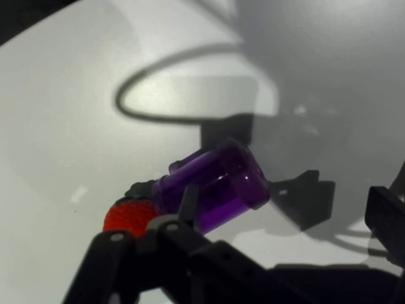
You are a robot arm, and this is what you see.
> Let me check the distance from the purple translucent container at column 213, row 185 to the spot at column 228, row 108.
The direct distance between the purple translucent container at column 213, row 185 and the spot at column 228, row 108 works out to 5.4 cm.
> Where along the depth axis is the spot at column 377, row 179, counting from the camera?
Relative to the camera, the spot at column 377, row 179 sits at a depth of 20.2 cm.
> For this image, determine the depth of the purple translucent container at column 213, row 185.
The distance between the lens and the purple translucent container at column 213, row 185 is 17.0 cm.
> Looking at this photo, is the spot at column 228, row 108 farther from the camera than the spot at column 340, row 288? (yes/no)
yes
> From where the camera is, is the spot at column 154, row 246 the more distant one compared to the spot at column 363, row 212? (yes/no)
no
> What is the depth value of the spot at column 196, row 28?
The depth at the spot at column 196, row 28 is 18.1 cm.
